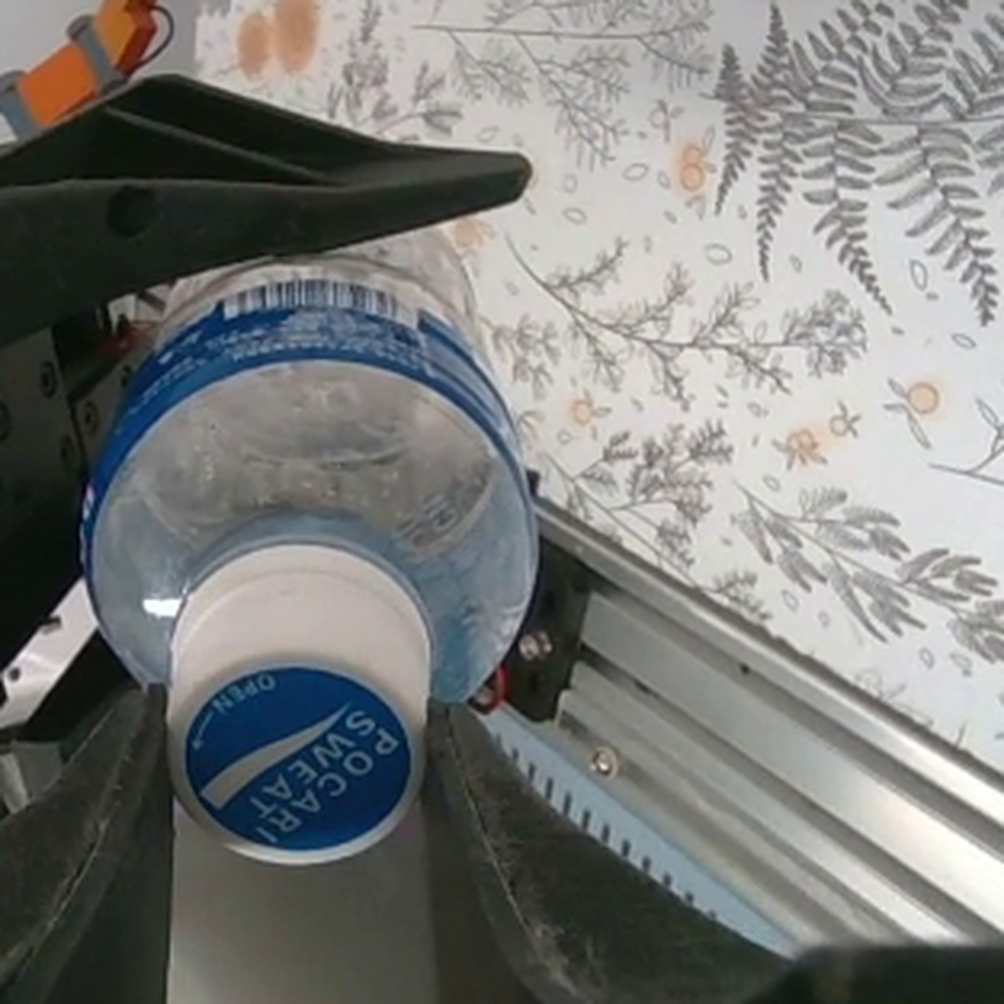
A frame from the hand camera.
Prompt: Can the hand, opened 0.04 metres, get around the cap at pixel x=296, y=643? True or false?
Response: true

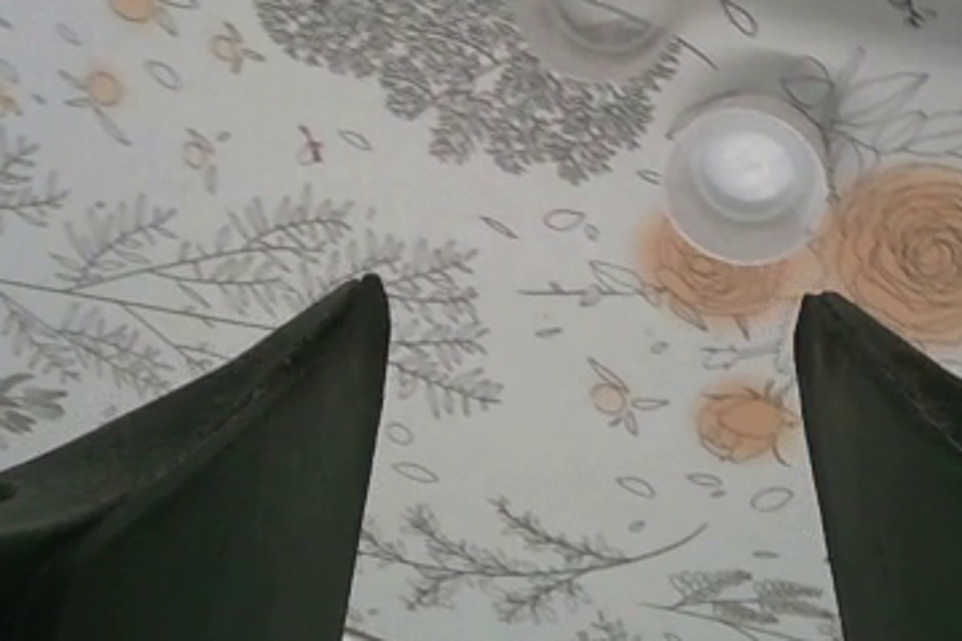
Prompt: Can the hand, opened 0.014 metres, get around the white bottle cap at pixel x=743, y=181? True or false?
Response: false

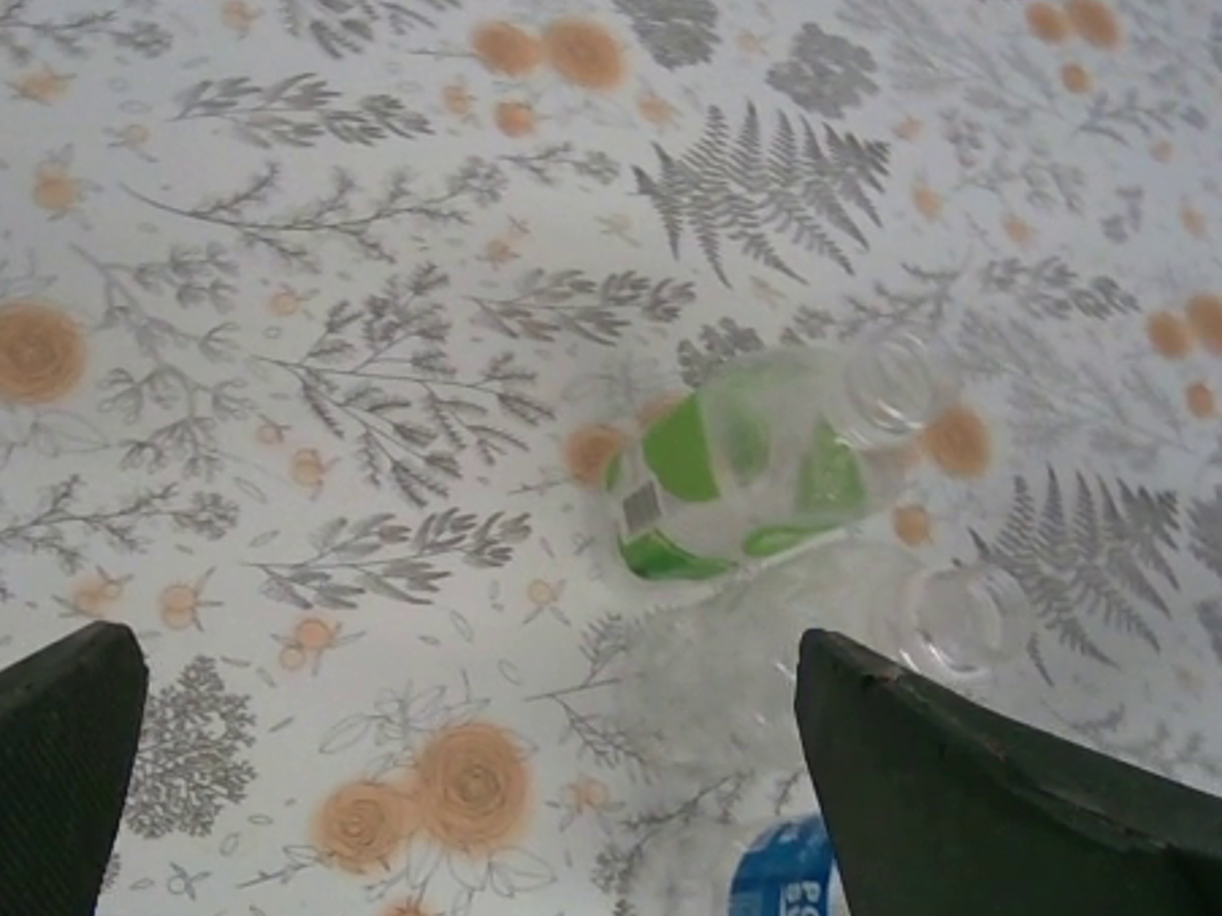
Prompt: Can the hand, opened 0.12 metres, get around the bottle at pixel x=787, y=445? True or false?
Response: true

